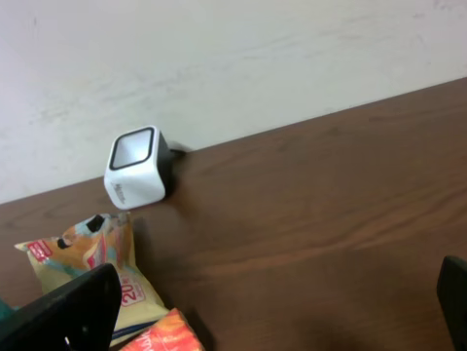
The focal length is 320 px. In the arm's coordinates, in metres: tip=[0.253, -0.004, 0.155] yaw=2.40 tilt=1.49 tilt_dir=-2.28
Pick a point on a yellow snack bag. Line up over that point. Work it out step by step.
Yellow snack bag: at (96, 242)
Spot straight below the gripper: below the picture
Error right in the picture ≈ -0.250 m
Error up in the picture ≈ 0.215 m
Picture right, in the arm's axes = (cos(yaw), sin(yaw)) = (cos(2.40), sin(2.40)) = (-0.737, 0.675)
Picture up, in the arm's axes = (-sin(yaw), cos(yaw)) = (-0.675, -0.737)
Move = error right * picture right + error up * picture up = -0.250 * (-0.737, 0.675) + 0.215 * (-0.675, -0.737) = (0.039, -0.327) m
Goal = tip + move = (0.253, -0.004) + (0.039, -0.327) = (0.292, -0.331) m
Length of the move = sqrt(0.039^2 + (-0.327)^2) = 0.329 m
Lined up before the move (within 0.02 m)? 0.329 >= 0.02, so no
